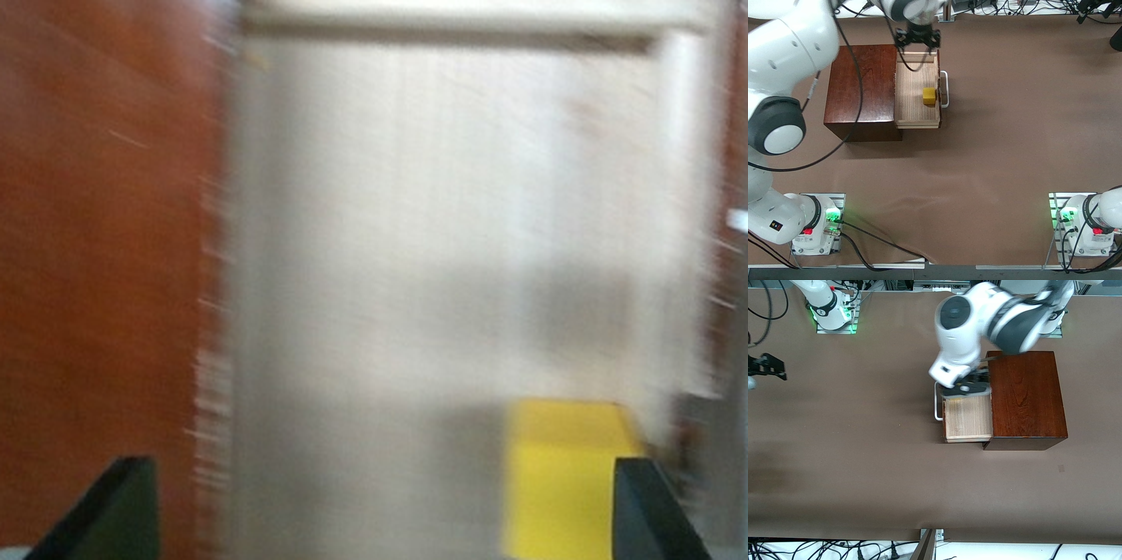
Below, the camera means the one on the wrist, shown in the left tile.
### Measure the sideways offset of the block at (564, 479) from the jaws.
right by 6.2 cm

### Ignoring left-right and up-down, how far ahead of the fingers along the tool axis is the block at (564, 479)?
about 13.0 cm

